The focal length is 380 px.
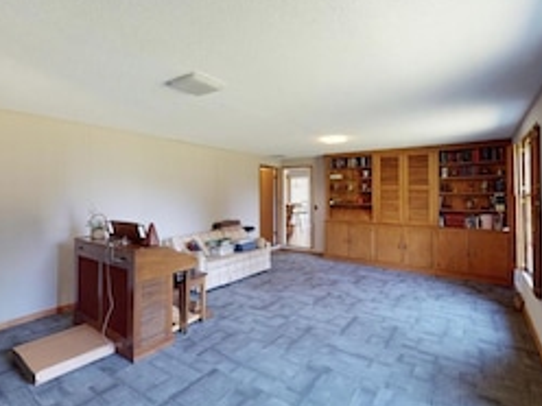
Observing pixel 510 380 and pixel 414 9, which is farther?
pixel 510 380

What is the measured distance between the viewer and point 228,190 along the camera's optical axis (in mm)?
6821

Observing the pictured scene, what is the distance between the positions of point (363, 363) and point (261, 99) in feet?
8.07

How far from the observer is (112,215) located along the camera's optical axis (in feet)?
15.7

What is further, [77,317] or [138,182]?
[138,182]

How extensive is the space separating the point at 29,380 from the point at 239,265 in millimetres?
3275

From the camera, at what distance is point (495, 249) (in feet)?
19.3

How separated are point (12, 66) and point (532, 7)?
3206 mm

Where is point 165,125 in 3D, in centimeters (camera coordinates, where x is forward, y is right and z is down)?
(459, -135, -100)

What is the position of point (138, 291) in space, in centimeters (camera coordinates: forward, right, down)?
(326, -117, 74)

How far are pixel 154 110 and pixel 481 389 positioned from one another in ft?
12.1

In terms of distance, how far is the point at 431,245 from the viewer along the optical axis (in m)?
6.36

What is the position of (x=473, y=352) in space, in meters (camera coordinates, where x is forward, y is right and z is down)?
(3.44, 1.75, 1.29)

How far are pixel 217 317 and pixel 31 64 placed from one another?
2984mm

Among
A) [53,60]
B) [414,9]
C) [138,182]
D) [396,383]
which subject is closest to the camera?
[414,9]

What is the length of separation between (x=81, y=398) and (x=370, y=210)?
556cm

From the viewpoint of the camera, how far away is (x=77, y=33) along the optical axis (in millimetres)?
2053

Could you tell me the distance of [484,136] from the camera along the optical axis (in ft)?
18.5

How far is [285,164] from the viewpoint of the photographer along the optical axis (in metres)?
8.25

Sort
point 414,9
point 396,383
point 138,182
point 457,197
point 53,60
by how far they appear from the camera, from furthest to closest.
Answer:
point 457,197 → point 138,182 → point 396,383 → point 53,60 → point 414,9

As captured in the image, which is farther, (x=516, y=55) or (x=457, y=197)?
(x=457, y=197)

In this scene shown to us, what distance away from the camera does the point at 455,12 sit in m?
1.91

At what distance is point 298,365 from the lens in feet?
10.3
